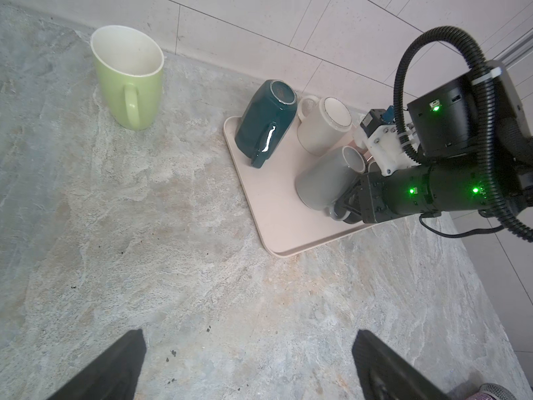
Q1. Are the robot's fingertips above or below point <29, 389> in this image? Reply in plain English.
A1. The robot's fingertips appear above point <29, 389> in the image.

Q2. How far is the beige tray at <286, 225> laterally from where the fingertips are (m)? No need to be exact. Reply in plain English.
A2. Measured left/right from the fingertips, the beige tray at <286, 225> sits 0.06m right.

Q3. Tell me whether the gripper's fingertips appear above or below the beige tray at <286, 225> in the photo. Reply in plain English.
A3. In the photo, the gripper's fingertips are below the beige tray at <286, 225>.

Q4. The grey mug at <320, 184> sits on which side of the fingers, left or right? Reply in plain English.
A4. Measured against the claw, the grey mug at <320, 184> lies right.

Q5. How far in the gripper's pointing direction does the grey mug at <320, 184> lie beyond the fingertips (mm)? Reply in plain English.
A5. Depth-wise, along the approach, the grey mug at <320, 184> lies in front of the fingers by 306mm.

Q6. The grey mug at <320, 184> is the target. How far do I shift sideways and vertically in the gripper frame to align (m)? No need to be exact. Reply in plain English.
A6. Aligning the claw with the grey mug at <320, 184> in gripper coordinates takes 0.12m right and 0.05m down.

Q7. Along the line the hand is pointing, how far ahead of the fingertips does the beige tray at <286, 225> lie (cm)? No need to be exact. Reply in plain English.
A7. Looking down the gripper's axis, the fingertips are behind the beige tray at <286, 225> by 28cm.

